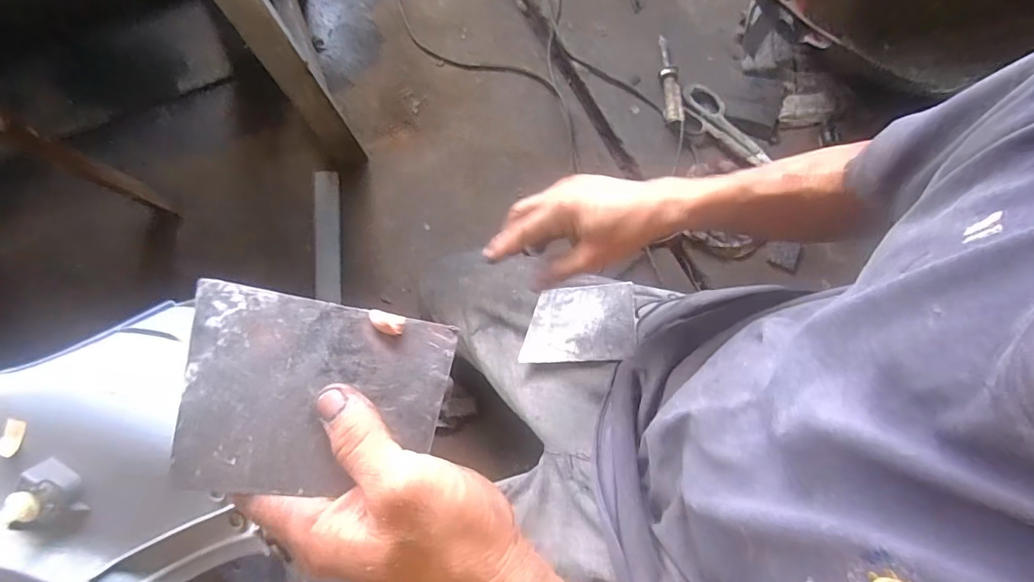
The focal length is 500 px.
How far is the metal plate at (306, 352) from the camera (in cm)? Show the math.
Opposite edges: (185, 381), (436, 431)
True size across the line of sight ≈ 11.8 cm
Apparent size = √((436 − 185)² + (431 − 381)²) = 256 px
Depth = focal length × true size / apparent size = 500 × 11.8 / 256 = 23.0 cm
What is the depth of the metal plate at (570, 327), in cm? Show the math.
Opposite edges: (528, 326), (636, 322)
True size across the line of sight ≈ 11.2 cm
Apparent size = √((636 − 528)² + (326 − 322)²) = 108 px
Depth = focal length × true size / apparent size = 500 × 11.2 / 108 = 51.9 cm
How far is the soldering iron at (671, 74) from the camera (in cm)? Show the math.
Opposite edges: (664, 36), (675, 123)
True size across the line of sight ≈ 14.7 cm
Apparent size = √((675 − 664)² + (123 − 36)²) = 88 px
Depth = focal length × true size / apparent size = 500 × 14.7 / 88 = 83.5 cm
